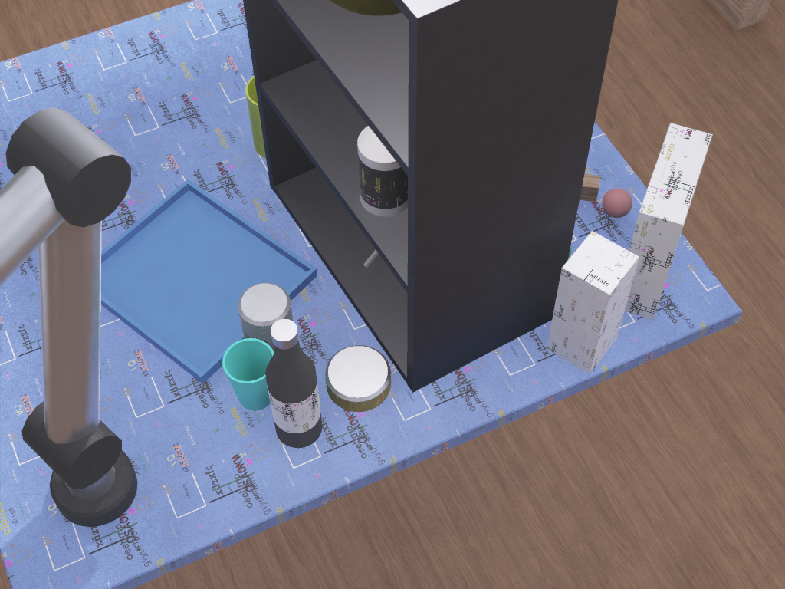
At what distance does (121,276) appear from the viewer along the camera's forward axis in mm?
1656

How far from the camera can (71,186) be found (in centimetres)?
104.3

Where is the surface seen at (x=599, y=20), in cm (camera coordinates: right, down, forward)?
(20.3, -26.8, 116.1)

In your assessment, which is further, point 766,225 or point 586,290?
point 766,225

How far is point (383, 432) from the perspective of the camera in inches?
59.79

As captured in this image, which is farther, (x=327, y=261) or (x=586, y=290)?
(x=327, y=261)

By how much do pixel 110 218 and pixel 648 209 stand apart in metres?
0.769

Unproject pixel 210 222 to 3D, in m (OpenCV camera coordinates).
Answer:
(-0.262, -0.104, 1.709)

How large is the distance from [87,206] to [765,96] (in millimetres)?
2084

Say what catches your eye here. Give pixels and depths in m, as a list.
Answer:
- cup [248,367]: 1.536 m
- ball [617,202]: 1.679 m

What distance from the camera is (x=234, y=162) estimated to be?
177.7cm

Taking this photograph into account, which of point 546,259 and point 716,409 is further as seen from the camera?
point 716,409

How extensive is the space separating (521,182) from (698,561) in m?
1.100

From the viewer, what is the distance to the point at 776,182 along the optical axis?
8.615 ft

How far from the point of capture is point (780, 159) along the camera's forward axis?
266.2cm

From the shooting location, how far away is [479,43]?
1.087 metres

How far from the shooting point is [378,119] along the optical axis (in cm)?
123.6

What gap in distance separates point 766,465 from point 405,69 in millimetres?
1311
